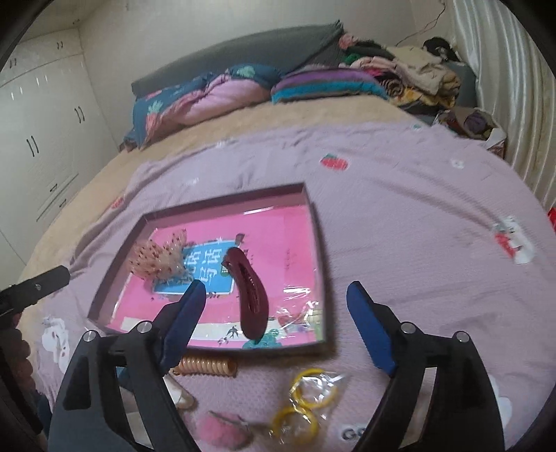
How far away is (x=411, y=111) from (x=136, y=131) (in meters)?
1.901

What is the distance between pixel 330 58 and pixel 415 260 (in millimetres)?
1971

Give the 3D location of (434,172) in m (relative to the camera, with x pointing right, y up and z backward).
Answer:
(0.292, 0.102, -0.303)

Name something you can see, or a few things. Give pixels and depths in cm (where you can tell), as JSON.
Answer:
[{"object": "dark red hair clip", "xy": [248, 296], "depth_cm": 19.8}, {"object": "clear bag", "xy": [306, 407]}, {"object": "coiled hair tie", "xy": [208, 366]}]

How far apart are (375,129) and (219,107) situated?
938 millimetres

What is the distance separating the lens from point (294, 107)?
86.8 cm

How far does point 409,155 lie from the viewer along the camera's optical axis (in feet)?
1.192

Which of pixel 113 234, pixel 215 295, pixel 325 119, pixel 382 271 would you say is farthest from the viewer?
pixel 325 119

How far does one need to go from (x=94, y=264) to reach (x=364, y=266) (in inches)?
19.49

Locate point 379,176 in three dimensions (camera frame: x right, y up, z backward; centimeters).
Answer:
(17.6, 8.9, -32.7)

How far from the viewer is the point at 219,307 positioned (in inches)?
8.62

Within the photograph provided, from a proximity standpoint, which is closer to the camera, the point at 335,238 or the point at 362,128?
the point at 335,238

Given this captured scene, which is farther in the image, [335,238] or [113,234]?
[113,234]

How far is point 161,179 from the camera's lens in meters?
0.518

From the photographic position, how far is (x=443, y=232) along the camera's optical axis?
0.215 metres

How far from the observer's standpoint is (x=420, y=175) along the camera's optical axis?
30.3cm

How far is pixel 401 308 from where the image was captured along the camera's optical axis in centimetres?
16.8

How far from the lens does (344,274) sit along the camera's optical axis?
0.217 m
